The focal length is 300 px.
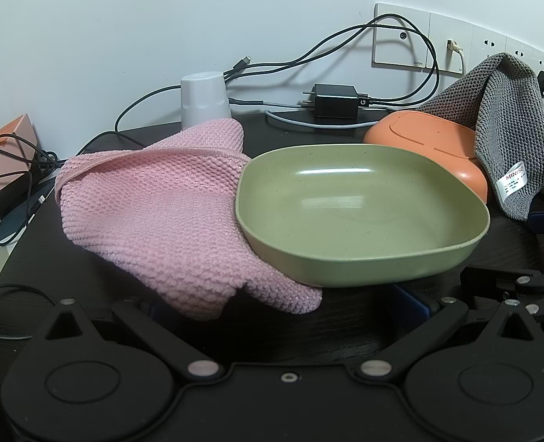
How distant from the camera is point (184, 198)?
0.544 feet

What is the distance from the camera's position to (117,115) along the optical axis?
0.376 meters

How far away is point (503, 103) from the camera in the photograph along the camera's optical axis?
0.212 m

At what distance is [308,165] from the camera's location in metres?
0.214

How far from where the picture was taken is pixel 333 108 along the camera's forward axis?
338 mm

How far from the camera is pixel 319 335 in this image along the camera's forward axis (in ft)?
0.440

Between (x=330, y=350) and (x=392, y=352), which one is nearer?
(x=392, y=352)

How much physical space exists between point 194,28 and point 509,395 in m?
0.426

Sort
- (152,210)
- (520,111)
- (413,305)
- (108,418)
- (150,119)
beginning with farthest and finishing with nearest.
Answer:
1. (150,119)
2. (520,111)
3. (152,210)
4. (413,305)
5. (108,418)

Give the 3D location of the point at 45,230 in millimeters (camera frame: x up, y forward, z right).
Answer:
(-10, 208, -204)

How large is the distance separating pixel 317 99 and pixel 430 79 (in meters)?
0.199

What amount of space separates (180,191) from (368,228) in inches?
4.65

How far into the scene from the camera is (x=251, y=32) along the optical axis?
0.325m

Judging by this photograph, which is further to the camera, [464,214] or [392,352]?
[464,214]

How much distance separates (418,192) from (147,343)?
190 mm

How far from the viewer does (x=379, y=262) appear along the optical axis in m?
0.110

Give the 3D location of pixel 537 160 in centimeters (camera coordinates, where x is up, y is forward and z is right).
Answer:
(5.4, 18.5, 24.3)

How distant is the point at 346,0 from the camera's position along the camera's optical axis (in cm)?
29.8

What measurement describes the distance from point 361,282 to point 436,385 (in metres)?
0.069

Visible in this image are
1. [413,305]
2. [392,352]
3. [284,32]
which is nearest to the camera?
[392,352]

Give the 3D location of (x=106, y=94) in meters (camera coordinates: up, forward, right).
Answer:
(0.181, 0.354, -0.246)

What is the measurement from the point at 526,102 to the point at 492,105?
0.041m

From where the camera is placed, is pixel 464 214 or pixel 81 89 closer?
pixel 464 214
